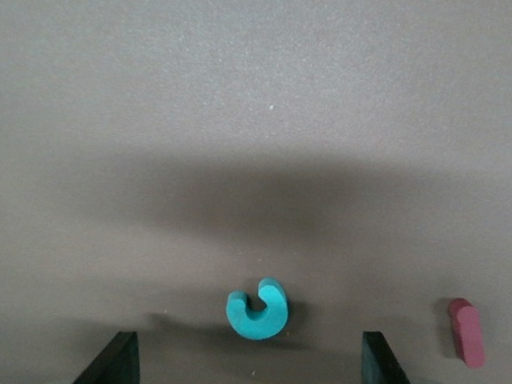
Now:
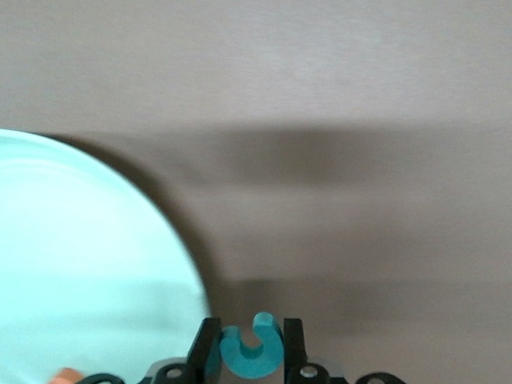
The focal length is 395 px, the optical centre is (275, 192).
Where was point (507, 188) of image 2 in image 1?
[214, 78]
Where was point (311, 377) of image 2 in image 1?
on the gripper
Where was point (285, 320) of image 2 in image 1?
on the gripper
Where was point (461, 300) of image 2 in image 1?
[152, 218]
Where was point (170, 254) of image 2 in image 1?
out of view
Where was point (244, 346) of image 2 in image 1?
moved
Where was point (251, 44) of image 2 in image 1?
out of view
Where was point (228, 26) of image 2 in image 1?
out of view
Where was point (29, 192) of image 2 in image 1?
out of view
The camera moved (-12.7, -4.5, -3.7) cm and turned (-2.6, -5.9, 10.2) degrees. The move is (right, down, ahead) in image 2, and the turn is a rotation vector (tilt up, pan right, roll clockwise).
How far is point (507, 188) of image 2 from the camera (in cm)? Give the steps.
In image 1: (214, 78)
Lens distortion: small
Corrected for the turn = (214, 78) rotated by (2.6, 5.9, -10.2) degrees = (234, 69)
Parallax in x = 234 - 507 = -273 px
Pixels from centre = 234 - 275 = -41 px
Depth = (focal length × move right - pixels from centre × move ahead) / parallax = (395 × (-12.7) - (-41) × (-3.7)) / (-273) = (-5016.5 - 151.7) / (-273) = -5168.2 / (-273) = 18.9 cm
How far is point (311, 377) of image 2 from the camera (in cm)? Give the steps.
In image 1: it moves with the camera, so can't triangulate
Depth ≈ 11.4 cm
